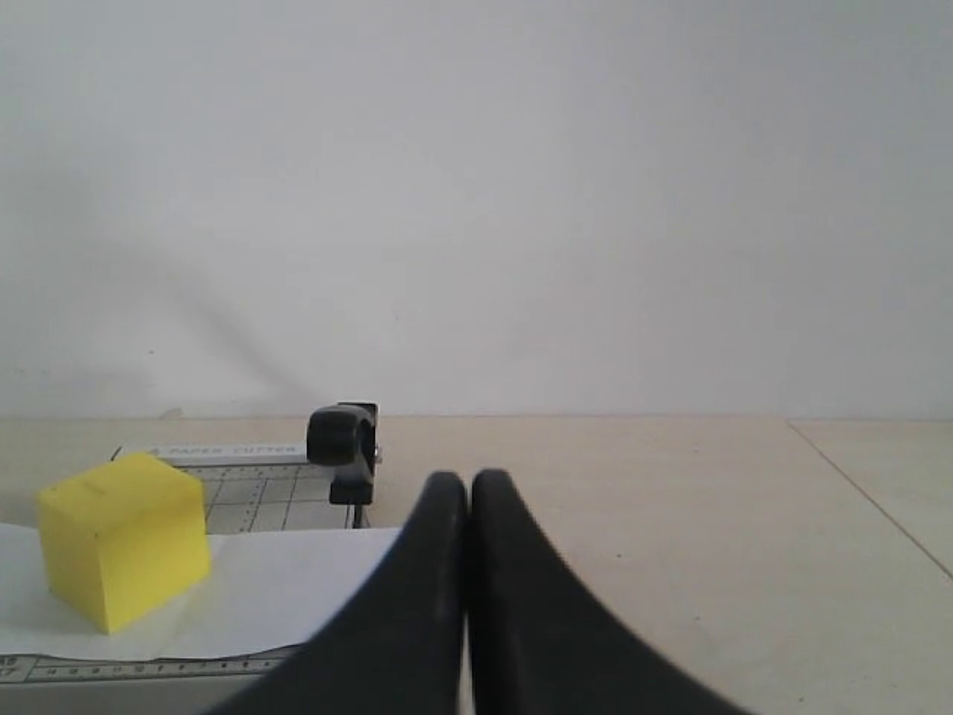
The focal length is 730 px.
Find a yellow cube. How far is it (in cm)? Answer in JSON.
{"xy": [124, 542], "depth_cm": 38.1}
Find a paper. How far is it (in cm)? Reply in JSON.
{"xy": [276, 584], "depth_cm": 42.5}
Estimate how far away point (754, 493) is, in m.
0.598
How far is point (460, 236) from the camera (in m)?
0.647
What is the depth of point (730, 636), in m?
0.447
